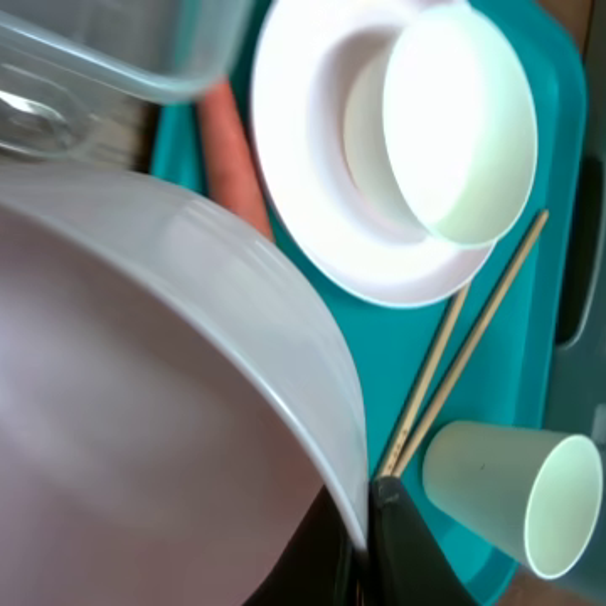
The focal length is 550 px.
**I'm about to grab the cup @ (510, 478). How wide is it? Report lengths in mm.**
I'd say 69 mm.

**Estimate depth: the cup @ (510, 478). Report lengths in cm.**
I'd say 28.4 cm.

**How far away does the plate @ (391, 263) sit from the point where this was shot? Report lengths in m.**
It's 0.308 m away.

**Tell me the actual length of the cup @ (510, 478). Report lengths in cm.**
It's about 10.1 cm long.

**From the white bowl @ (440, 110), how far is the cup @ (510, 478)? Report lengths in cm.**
I'd say 21.1 cm.

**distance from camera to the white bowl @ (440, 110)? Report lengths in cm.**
Maybe 32.3 cm.

